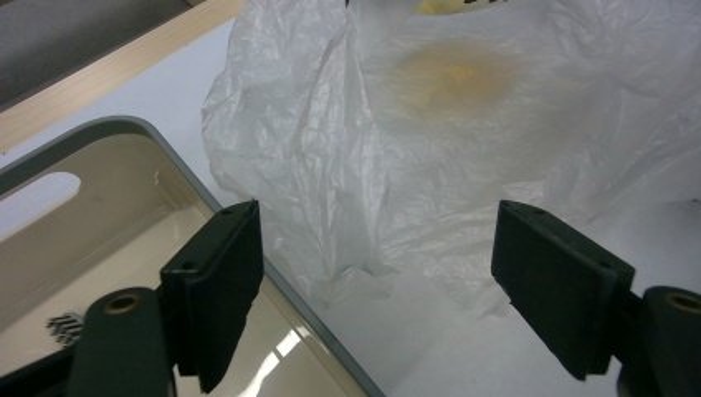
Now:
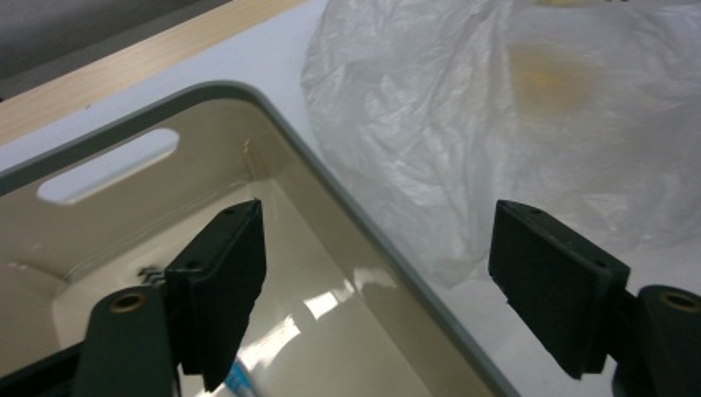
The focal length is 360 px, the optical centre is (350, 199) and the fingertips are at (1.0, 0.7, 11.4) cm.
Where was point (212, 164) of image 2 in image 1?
[125, 200]
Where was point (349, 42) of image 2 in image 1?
[253, 65]
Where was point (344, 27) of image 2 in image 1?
[249, 49]
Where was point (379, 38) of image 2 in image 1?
[281, 61]
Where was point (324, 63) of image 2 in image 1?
[227, 88]
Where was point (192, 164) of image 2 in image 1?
[102, 203]
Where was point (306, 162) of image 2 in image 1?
[196, 191]
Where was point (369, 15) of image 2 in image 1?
[273, 37]
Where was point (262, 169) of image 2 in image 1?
[181, 198]
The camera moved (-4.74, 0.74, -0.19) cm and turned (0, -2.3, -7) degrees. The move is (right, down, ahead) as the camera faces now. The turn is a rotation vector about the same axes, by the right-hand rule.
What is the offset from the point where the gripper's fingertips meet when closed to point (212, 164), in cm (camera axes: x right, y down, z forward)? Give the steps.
Match in image 1: (125, 200)
Lens distortion: small
Without the rotation = (125, 200) rotated by (0, 2.3, 7) degrees = (146, 174)
Parallax in x = 146 - 212 = -66 px
Pixels from centre = 146 - 350 = -204 px
Depth = (focal length · move right - pixels from centre · move ahead) / parallax = (360 · (-4.74) - (-204) · (-0.19)) / (-66) = (-1706.4 - 38.76) / (-66) = -1745.16 / (-66) = 26.4 cm
Right of the camera = (x - centre x) · depth / focal length = (212 - 350) · 26.4 / 360 = -10.1 cm
Down from the camera = (y - centre y) · depth / focal length = (164 - 199) · 26.4 / 360 = -2.6 cm
From the fingertips = (right, down, depth) - fingertips = (-10.1, -2.6, 26.4) - (1.0, 0.7, 11.4) = (-11.1, -3.3, 15.0) cm
If I closed now, would that point be between the fingertips? no
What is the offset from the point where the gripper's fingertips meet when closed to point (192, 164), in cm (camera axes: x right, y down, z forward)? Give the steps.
Match in image 1: (102, 203)
Lens distortion: small
Without the rotation = (102, 203) rotated by (0, 2.3, 7) degrees = (124, 174)
Parallax in x = 124 - 192 = -68 px
Pixels from centre = 124 - 350 = -226 px
Depth = (focal length · move right - pixels from centre · move ahead) / parallax = (360 · (-4.74) - (-226) · (-0.19)) / (-68) = (-1706.4 - 42.94) / (-68) = -1749.34 / (-68) = 25.7 cm
Right of the camera = (x - centre x) · depth / focal length = (192 - 350) · 25.7 / 360 = -11.3 cm
Down from the camera = (y - centre y) · depth / focal length = (164 - 199) · 25.7 / 360 = -2.5 cm
From the fingertips = (right, down, depth) - fingertips = (-11.3, -2.5, 25.7) - (1.0, 0.7, 11.4) = (-12.3, -3.2, 14.3) cm
If I closed now, would that point be between the fingertips? no
